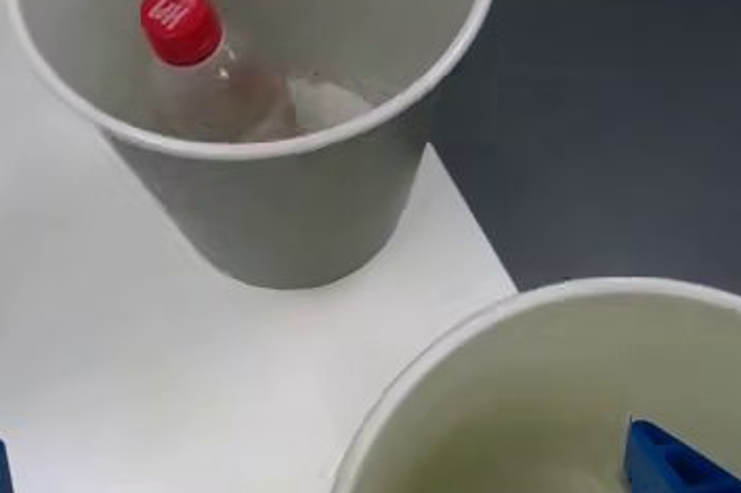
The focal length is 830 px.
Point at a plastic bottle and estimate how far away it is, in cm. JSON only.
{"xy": [194, 80], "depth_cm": 35.3}
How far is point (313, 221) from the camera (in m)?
0.400
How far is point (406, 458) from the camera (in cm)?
31.4
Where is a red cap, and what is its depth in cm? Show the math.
Position in the image: (177, 22)
Opposite edges: (148, 39), (213, 6)
Span in pixels = sqrt((213 - 148)**2 + (39 - 6)**2) = 73 px
True span ~ 3.0 cm
Depth = focal length * true span / span in pixels = 830 * 3.0 / 73 = 34.1 cm
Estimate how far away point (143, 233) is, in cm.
56.1
